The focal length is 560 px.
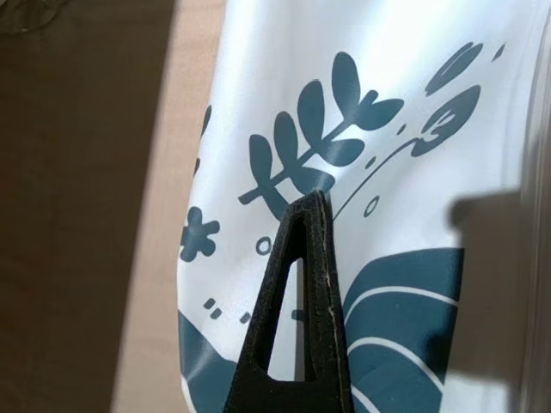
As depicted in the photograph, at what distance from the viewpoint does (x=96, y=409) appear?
0.213 metres

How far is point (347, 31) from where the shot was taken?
0.491 ft

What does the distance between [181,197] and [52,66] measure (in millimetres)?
95

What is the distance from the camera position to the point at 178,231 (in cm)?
19.8

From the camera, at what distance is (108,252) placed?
21.6 cm

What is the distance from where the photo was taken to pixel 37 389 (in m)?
0.232

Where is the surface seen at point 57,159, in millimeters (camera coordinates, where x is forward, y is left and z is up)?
(235, 91, 20)

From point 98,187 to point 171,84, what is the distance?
0.167 ft

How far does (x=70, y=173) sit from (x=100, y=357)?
2.97 inches

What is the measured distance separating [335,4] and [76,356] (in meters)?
0.164

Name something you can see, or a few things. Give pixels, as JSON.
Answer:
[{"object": "printed bag", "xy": [398, 130]}]

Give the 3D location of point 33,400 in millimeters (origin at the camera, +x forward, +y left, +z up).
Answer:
(232, 101, -82)

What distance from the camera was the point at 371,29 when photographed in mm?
148

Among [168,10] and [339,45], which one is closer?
[339,45]

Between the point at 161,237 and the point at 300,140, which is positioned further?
the point at 161,237

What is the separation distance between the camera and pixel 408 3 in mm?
144

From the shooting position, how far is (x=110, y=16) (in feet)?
0.740
